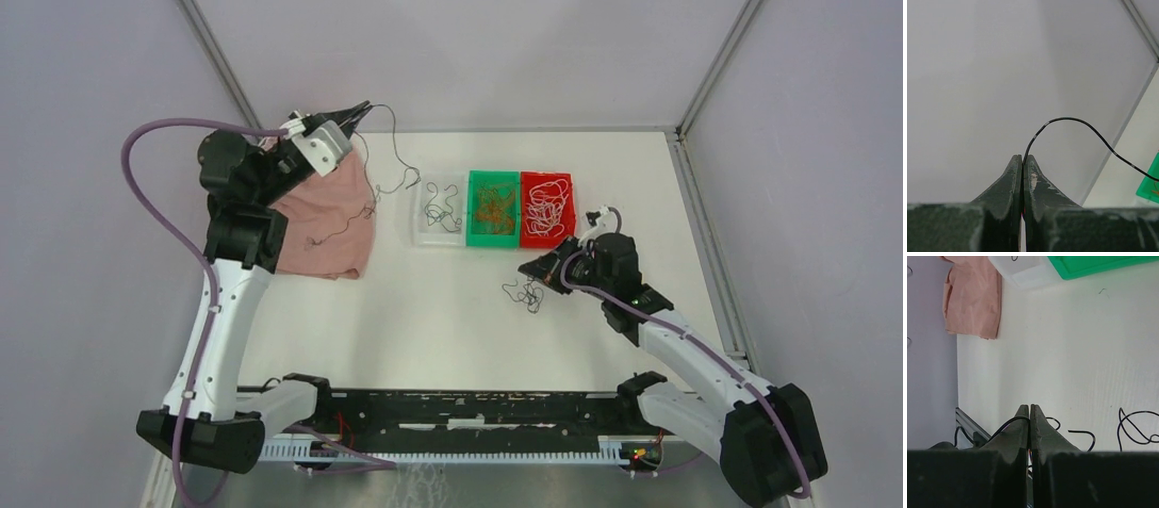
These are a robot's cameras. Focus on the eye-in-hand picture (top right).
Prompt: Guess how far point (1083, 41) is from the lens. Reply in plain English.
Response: Depth: 0.763 m.

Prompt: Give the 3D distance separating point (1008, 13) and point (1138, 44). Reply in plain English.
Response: About 0.528 m apart.

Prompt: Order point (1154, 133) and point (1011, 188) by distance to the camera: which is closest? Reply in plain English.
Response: That's point (1011, 188).

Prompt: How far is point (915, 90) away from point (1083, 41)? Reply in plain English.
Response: It comes to 0.517 m.

